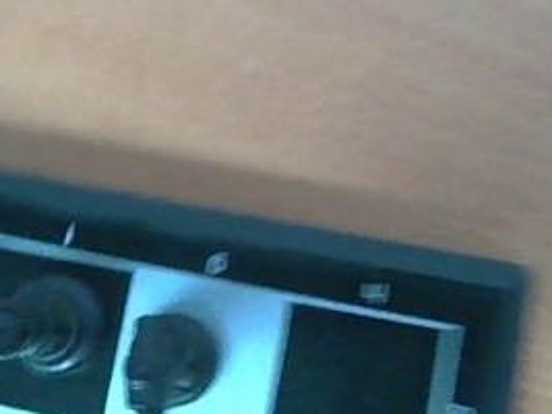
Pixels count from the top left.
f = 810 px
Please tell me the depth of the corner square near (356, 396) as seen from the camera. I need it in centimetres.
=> 15.6 centimetres
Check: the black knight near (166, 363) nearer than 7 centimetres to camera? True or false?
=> False
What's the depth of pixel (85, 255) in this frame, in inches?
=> 6.4 inches
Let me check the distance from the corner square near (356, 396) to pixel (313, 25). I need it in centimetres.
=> 8.2 centimetres
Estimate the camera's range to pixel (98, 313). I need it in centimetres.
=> 15.7 centimetres
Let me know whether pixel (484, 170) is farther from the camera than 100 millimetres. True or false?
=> True
